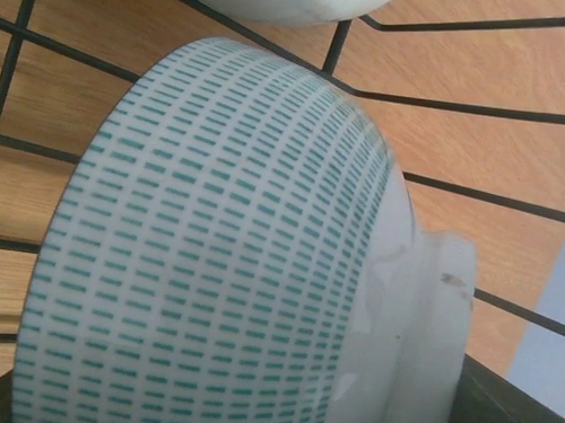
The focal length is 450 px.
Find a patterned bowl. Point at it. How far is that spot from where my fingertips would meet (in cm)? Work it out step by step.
Where the fingertips would meet: pixel (252, 359), depth: about 9.5 cm
Patterned bowl: pixel (244, 307), depth: about 6.5 cm
Ahead = object depth - fingertip depth = 6.5 - 9.5 = -3.0 cm
Right of the fingertips: about -0.1 cm
Down from the fingertips: about -1.8 cm
Straight-line distance = sqrt(ahead^2 + right^2 + down^2) = sqrt((-3.0)^2 + (-0.1)^2 + (-1.8)^2) = 3.5 cm
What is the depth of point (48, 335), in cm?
6.1
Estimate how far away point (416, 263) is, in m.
0.08
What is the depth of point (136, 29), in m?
0.14
